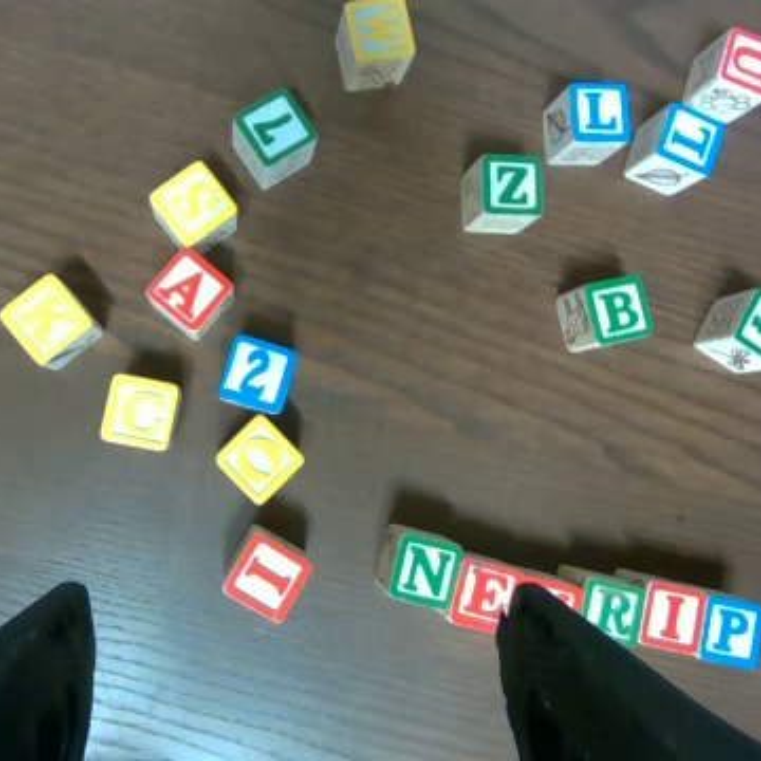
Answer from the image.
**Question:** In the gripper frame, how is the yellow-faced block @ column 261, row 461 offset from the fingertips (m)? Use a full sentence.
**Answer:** Using the gripper's own axes, the move from the fingertips to the yellow-faced block @ column 261, row 461 is 0.014 m to the left, 0.095 m down and 0.189 m forward.

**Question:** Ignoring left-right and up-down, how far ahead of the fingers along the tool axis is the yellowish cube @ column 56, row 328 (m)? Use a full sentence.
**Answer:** Looking down the gripper's axis, the fingertips are behind the yellowish cube @ column 56, row 328 by 0.211 m.

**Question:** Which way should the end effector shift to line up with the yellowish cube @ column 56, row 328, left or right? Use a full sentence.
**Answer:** Relative to the gripper, the yellowish cube @ column 56, row 328 is on the left.

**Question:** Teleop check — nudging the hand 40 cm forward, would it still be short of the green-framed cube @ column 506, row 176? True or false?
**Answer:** false

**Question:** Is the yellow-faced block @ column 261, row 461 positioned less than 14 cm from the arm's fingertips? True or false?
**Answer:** false

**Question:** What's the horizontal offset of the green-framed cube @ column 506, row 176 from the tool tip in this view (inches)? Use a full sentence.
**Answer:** Measured sideways from the fingers, the position of the green-framed cube @ column 506, row 176 is 4.0 in to the right.

